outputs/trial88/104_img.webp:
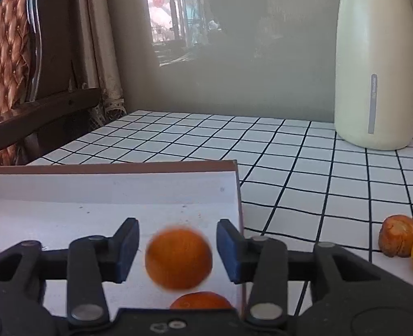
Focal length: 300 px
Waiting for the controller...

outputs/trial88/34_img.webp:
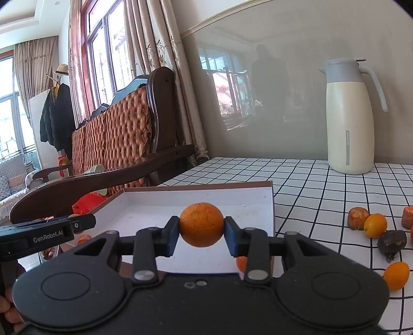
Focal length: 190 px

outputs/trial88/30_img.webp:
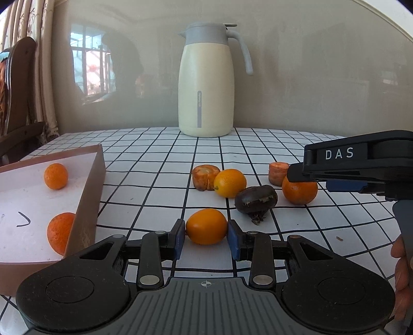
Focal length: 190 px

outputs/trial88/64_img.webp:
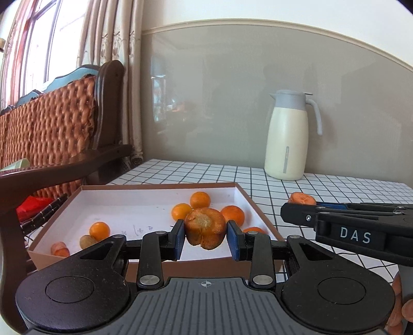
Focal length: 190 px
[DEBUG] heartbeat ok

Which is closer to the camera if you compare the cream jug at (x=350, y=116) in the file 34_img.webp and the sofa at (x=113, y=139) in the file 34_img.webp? That would be the cream jug.
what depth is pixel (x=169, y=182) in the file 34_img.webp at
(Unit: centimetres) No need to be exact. Close to 56 cm.
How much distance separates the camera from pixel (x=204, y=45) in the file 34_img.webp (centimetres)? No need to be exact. Roughly 63 cm from the viewpoint.
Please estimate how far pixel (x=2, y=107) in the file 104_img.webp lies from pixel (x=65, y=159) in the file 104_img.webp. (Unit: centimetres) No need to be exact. Approximately 29 cm.
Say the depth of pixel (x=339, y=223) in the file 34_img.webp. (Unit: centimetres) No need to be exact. I'd say 23 cm.
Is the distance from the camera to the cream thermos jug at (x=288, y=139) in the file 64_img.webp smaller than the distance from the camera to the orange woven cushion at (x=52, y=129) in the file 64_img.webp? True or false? true
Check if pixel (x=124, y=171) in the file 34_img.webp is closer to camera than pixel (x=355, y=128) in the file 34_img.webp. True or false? false
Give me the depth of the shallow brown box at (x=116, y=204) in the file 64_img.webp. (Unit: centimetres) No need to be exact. 36 cm or so.
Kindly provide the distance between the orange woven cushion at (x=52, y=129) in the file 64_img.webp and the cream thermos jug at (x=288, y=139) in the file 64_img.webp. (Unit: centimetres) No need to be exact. Around 89 cm.
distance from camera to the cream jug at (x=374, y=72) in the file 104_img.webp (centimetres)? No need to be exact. Its depth is about 33 cm.
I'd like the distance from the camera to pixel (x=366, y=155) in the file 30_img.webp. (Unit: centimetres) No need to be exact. It's about 8 cm away.
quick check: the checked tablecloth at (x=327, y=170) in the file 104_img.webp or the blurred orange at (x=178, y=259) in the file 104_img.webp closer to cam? The blurred orange is the nearer one.
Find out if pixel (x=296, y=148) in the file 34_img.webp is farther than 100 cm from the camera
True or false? false
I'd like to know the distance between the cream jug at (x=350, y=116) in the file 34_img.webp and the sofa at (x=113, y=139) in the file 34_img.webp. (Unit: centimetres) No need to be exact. Estimated: 96 cm.
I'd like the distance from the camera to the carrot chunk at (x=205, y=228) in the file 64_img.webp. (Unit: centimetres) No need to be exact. That's 14 cm.
